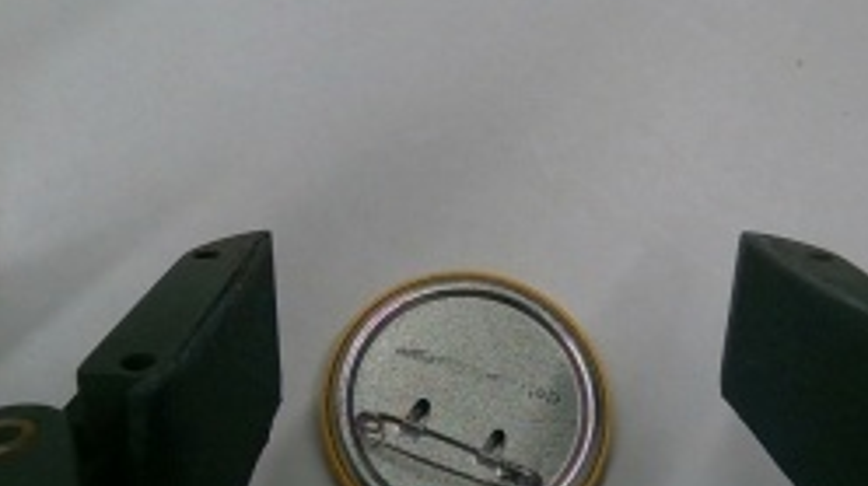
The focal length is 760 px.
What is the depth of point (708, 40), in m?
0.16
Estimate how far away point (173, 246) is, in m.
0.13
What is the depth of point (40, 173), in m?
0.13
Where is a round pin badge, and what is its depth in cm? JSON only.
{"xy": [467, 414], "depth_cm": 11.7}
